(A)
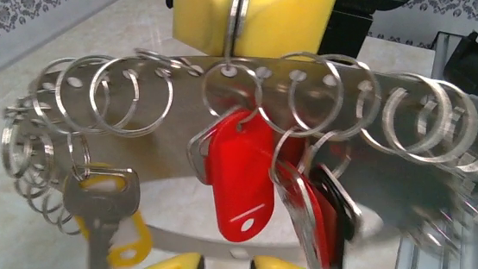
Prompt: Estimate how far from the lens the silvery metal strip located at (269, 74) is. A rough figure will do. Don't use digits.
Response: nine centimetres

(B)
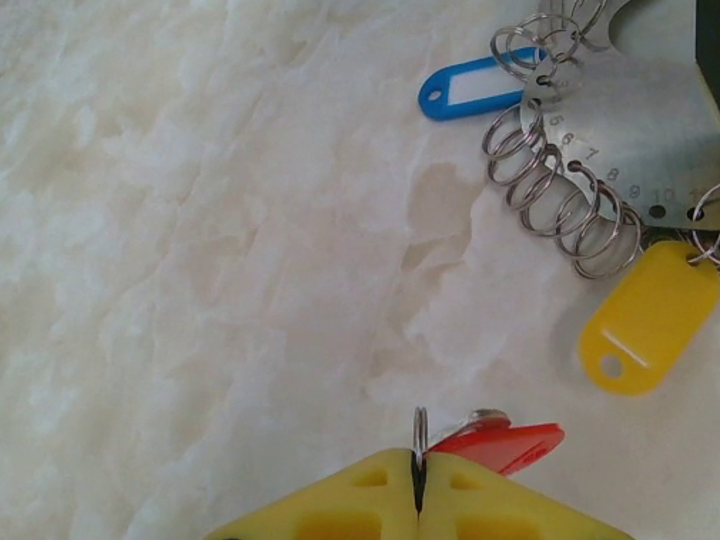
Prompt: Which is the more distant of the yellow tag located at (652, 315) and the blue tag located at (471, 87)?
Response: the blue tag

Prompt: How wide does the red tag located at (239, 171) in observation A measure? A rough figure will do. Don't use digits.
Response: two centimetres

